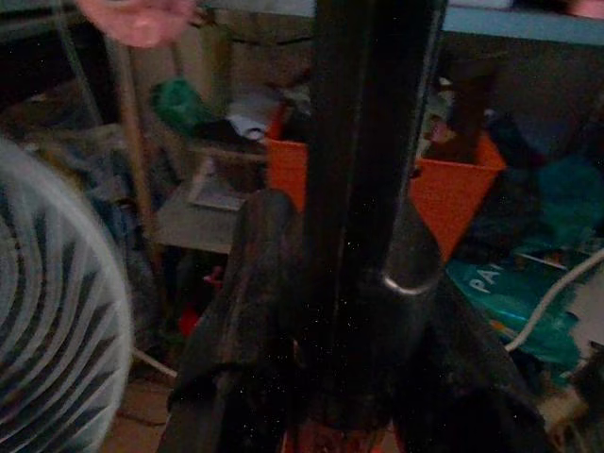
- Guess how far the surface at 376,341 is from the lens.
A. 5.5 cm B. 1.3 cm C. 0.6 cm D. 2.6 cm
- A
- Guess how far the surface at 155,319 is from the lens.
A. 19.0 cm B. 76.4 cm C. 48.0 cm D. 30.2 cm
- B
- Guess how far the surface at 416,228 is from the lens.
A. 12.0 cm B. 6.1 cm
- B
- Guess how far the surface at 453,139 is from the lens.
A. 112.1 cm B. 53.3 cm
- B
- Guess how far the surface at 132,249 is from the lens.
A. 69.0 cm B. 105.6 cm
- A
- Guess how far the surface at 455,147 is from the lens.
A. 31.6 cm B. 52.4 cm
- B
